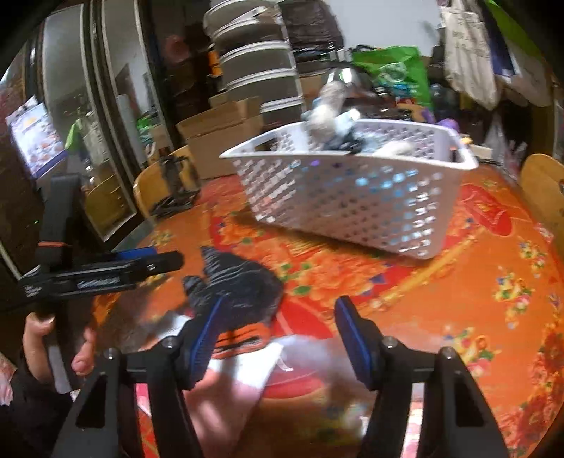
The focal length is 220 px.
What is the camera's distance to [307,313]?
204mm

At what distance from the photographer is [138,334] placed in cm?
21.8

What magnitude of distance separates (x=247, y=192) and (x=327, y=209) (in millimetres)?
118

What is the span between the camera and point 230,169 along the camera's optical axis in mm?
574

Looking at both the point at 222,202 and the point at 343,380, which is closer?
the point at 343,380

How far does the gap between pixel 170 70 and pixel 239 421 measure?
4.211ft

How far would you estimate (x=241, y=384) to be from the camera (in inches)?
5.20

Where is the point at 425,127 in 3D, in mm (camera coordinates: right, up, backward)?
(231, 181, -247)

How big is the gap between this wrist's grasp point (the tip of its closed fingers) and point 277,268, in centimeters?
13.2

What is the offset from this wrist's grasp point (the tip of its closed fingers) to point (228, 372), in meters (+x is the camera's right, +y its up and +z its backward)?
(-0.040, -0.063, -0.011)

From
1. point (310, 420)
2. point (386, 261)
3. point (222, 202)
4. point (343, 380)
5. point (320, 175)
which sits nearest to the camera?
point (310, 420)

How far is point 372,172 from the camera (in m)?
0.17

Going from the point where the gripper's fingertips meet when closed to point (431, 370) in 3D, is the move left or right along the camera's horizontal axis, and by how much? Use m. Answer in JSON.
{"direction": "right", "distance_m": 0.058}

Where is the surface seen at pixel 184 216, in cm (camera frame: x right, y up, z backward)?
(-21.0, 5.6, -44.8)

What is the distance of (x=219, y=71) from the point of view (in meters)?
0.95

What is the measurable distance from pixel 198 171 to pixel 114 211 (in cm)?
72.8

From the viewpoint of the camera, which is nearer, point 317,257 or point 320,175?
point 320,175

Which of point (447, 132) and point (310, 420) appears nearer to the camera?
point (310, 420)

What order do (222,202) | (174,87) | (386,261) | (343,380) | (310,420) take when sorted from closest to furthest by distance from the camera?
(310,420) < (343,380) < (386,261) < (222,202) < (174,87)

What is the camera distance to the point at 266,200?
28.5 cm

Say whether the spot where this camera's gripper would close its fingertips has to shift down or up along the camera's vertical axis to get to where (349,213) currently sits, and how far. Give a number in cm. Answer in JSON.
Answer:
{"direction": "up", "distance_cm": 6.6}

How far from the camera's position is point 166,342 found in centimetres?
7.0

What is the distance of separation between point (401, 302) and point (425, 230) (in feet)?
0.24

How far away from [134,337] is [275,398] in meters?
0.20

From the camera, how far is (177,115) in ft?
2.88

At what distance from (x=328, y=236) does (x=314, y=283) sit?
0.259ft

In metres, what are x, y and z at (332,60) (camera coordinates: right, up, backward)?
(0.121, 0.412, -0.354)
